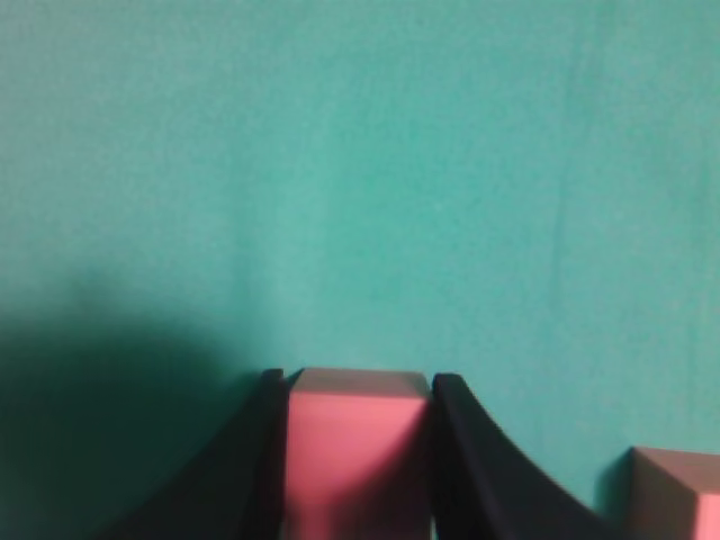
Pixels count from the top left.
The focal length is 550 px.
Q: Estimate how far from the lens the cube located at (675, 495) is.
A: The camera is 12.0 cm from the cube located at (675, 495).
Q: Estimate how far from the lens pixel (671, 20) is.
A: The camera is 13.6 cm from pixel (671, 20).
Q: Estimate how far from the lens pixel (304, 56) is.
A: The camera is 13.9 cm from pixel (304, 56).
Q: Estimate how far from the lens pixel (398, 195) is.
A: The camera is 13.7 cm from pixel (398, 195).
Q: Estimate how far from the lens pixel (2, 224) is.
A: The camera is 14.2 cm from pixel (2, 224).
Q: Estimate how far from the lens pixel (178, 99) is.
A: The camera is 14.0 cm from pixel (178, 99).
